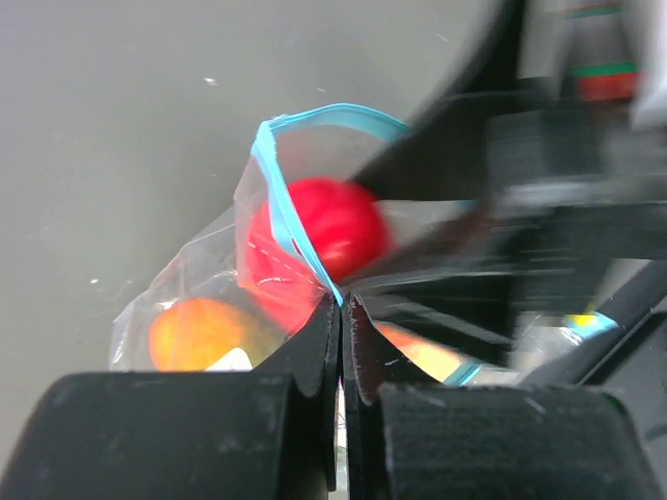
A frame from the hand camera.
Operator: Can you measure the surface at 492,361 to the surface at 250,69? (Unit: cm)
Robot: about 25.5 cm
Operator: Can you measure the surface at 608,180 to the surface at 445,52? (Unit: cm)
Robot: about 28.3 cm
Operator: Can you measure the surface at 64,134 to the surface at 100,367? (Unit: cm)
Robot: about 15.3 cm
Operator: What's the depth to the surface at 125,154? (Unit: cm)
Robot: about 26.9 cm
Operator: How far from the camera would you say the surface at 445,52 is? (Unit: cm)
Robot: about 31.9 cm
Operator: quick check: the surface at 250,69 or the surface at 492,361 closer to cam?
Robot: the surface at 492,361
